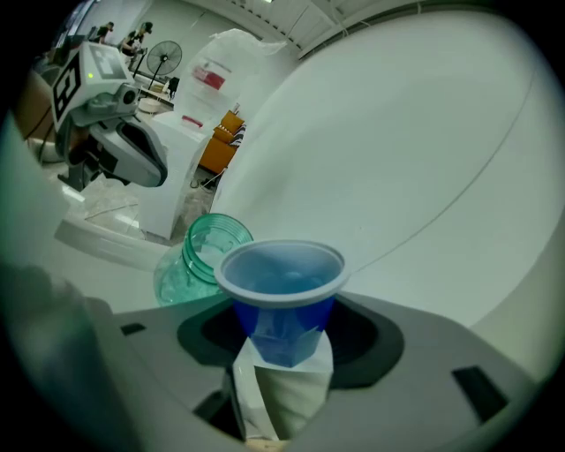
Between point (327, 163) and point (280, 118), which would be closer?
point (327, 163)

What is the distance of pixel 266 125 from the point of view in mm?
780

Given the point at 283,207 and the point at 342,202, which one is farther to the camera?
the point at 283,207

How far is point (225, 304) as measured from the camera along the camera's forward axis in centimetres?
6.4

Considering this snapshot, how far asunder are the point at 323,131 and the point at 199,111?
595 millimetres

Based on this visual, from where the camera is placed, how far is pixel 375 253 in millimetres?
118

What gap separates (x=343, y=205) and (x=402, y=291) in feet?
0.387

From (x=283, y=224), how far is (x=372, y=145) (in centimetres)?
19.6

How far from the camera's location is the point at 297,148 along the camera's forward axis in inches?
12.42

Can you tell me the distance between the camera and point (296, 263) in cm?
10.1

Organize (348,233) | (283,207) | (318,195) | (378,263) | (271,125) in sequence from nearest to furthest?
(378,263)
(348,233)
(318,195)
(283,207)
(271,125)

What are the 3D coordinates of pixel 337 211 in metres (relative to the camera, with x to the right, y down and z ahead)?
(0.069, -0.016, 0.170)

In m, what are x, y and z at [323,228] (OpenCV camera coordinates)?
(0.052, 0.007, 0.178)

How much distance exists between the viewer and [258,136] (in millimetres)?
815

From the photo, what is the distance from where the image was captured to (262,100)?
8.056 ft

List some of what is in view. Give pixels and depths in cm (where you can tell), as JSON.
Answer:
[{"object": "jar", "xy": [199, 261], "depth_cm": 9.8}, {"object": "cup", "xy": [281, 291]}]

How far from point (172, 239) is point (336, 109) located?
1.354 meters

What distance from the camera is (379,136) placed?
0.496 ft
